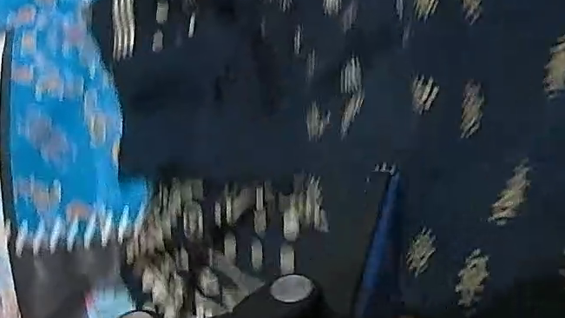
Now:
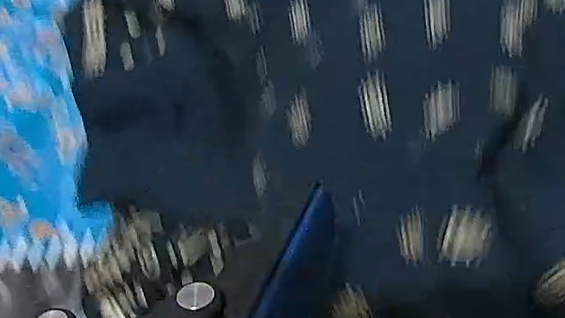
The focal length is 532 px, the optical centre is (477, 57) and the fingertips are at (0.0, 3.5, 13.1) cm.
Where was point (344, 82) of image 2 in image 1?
[385, 49]
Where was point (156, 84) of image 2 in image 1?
[192, 62]
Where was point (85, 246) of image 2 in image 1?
[122, 222]
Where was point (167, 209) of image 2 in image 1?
[211, 176]
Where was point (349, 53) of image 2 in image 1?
[387, 22]
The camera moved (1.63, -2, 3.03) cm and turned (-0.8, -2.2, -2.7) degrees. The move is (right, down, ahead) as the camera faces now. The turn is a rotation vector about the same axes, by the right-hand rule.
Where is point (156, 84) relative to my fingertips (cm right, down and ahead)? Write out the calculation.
Match in image 1: (192, 62)
Lens distortion: too large to triangulate
Estimated depth ≈ 21.8 cm
Right of the camera ≈ -15.2 cm
Down from the camera ≈ 1.3 cm
Offset = (right, down, depth) − fingertips = (-15.2, 1.3, 21.8) − (0.0, 3.5, 13.1) = (-15.2, -2.2, 8.7) cm
Would the fingertips close on that exact spot? no
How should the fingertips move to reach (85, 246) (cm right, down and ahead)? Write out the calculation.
Match in image 1: (122, 222)
Lens distortion: too large to triangulate
Estimated depth ≈ 19.8 cm
Right of the camera ≈ -19.4 cm
Down from the camera ≈ 9.4 cm
Offset = (right, down, depth) − fingertips = (-19.4, 9.4, 19.8) − (0.0, 3.5, 13.1) = (-19.4, 5.9, 6.7) cm
Would the fingertips close on that exact spot? no
